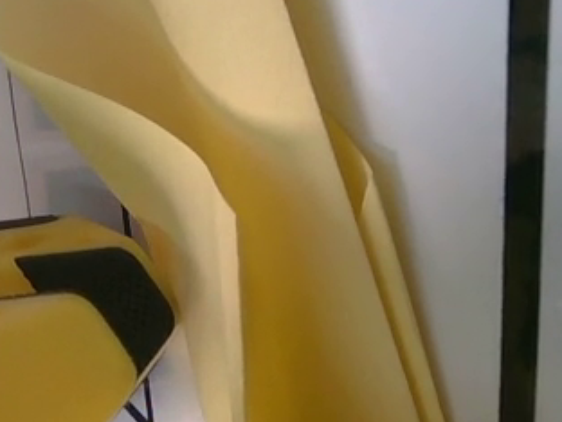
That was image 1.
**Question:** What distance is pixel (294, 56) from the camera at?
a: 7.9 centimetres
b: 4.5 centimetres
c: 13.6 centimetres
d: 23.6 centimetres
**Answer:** a: 7.9 centimetres

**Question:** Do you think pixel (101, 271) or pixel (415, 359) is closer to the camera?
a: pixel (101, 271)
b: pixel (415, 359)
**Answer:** b: pixel (415, 359)

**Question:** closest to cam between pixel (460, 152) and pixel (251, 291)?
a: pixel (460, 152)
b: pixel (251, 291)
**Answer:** a: pixel (460, 152)

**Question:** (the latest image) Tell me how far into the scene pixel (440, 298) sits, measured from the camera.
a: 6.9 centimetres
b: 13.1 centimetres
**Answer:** a: 6.9 centimetres

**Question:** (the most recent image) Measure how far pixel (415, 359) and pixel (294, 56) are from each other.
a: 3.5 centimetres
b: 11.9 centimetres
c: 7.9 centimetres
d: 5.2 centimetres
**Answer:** a: 3.5 centimetres

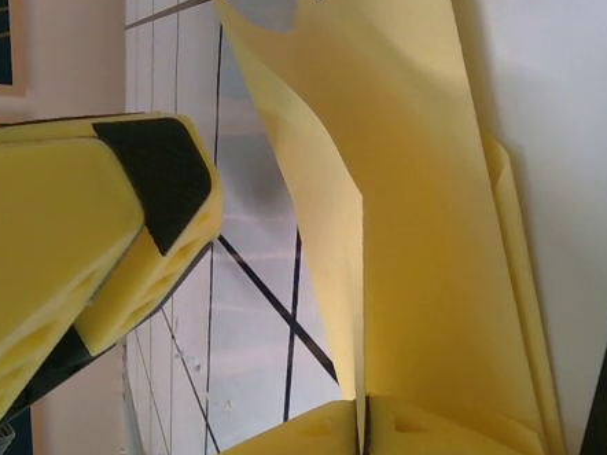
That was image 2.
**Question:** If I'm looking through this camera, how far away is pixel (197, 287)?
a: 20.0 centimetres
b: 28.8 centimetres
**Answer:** b: 28.8 centimetres

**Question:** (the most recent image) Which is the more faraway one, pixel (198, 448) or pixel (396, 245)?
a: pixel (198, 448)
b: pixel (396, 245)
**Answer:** a: pixel (198, 448)

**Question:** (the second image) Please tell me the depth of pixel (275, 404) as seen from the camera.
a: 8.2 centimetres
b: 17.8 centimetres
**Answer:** b: 17.8 centimetres

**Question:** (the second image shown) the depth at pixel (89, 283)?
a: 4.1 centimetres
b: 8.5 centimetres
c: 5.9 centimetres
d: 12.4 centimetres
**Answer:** b: 8.5 centimetres

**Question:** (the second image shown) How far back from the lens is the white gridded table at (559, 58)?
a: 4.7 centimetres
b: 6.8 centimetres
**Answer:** b: 6.8 centimetres

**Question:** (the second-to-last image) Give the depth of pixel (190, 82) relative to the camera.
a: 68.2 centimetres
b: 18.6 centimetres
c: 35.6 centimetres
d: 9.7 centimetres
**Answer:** d: 9.7 centimetres

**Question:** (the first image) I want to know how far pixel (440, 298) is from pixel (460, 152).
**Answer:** 1.4 centimetres.

